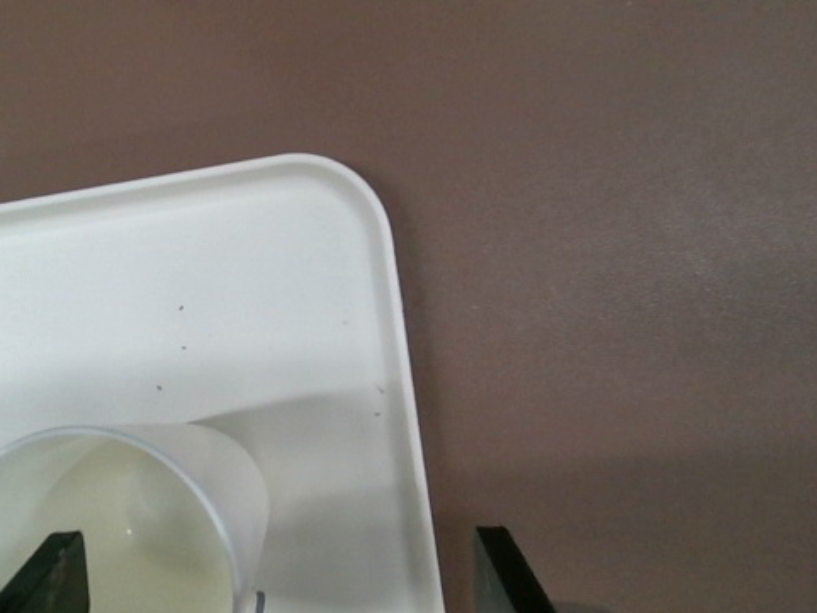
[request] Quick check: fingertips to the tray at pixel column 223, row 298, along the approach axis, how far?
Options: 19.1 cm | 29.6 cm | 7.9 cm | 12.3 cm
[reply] 7.9 cm
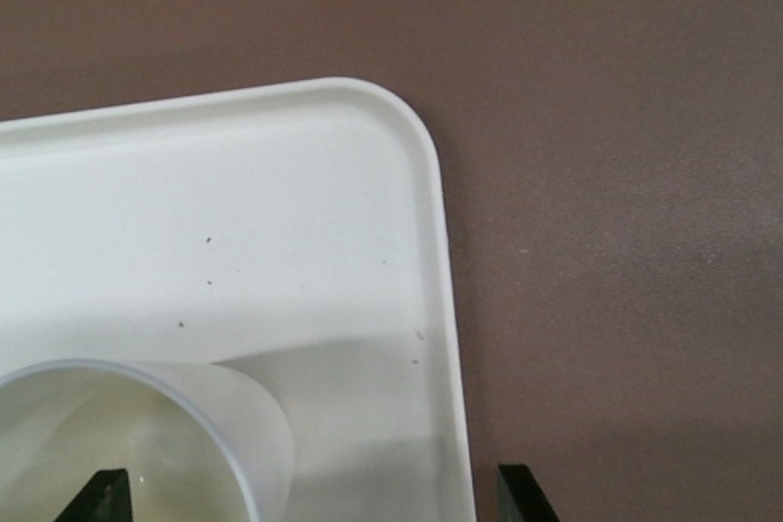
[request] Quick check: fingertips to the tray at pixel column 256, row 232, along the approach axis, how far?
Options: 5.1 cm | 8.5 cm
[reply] 5.1 cm
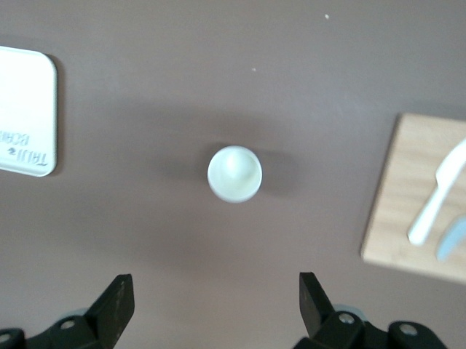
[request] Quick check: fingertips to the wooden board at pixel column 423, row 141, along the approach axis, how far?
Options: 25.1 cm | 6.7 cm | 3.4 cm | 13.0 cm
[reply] 25.1 cm
